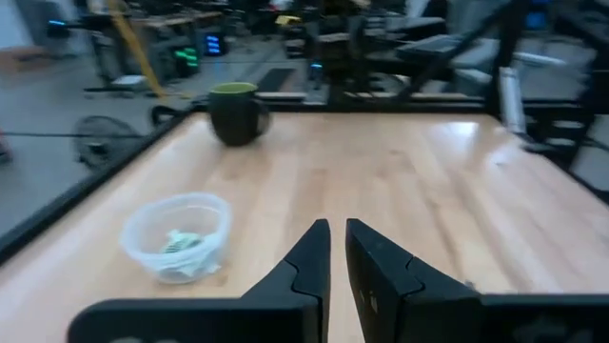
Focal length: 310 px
- How wide does the hand have to open to take the dark green mug in millimetres?
- about 97 mm
- When you look at this picture and think about how far things are from the camera, which would you say is nearer, the round cup or the dark green mug?
- the round cup
